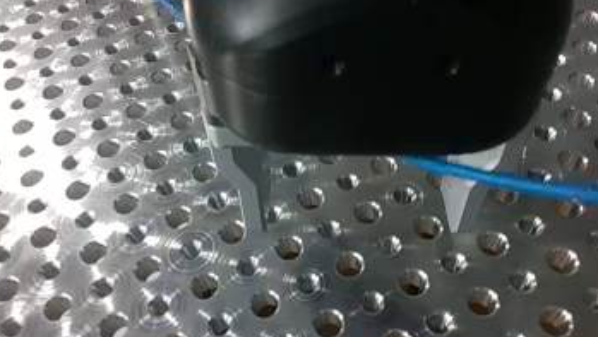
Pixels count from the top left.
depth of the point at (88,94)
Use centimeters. 21.9
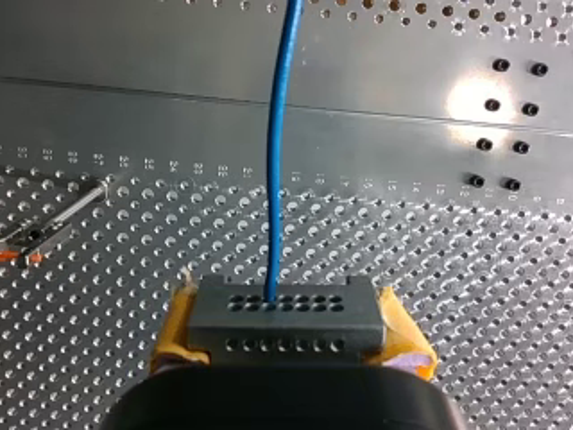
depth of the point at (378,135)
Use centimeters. 43.3
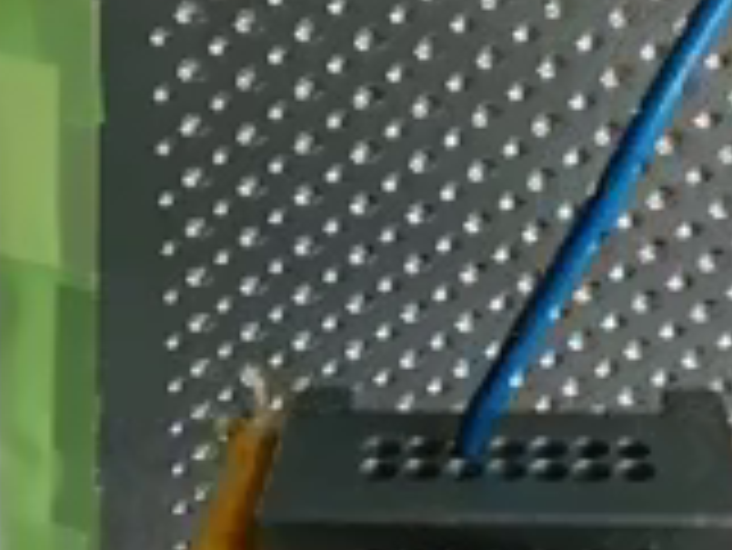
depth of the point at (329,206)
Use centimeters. 47.4
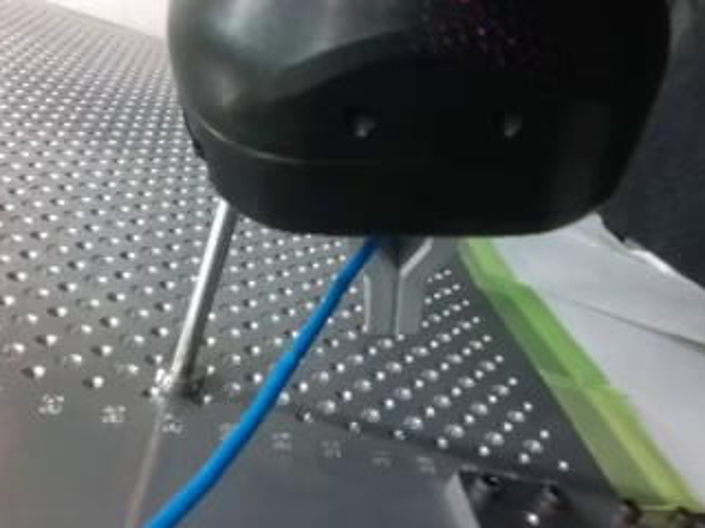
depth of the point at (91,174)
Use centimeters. 39.3
